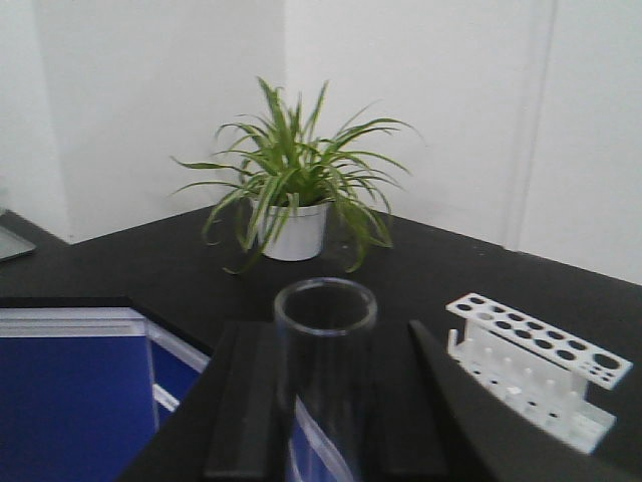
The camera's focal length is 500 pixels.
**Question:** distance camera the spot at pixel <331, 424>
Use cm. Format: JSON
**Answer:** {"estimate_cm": 9.0}

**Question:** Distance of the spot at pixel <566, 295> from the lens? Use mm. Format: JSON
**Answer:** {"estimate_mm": 967}

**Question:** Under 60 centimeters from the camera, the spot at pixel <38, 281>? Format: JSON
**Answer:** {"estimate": false}

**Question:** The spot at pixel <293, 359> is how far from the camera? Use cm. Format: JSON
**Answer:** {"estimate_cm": 9.1}

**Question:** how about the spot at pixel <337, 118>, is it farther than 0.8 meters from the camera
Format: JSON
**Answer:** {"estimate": true}

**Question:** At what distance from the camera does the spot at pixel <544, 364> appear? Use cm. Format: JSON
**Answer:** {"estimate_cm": 62.8}

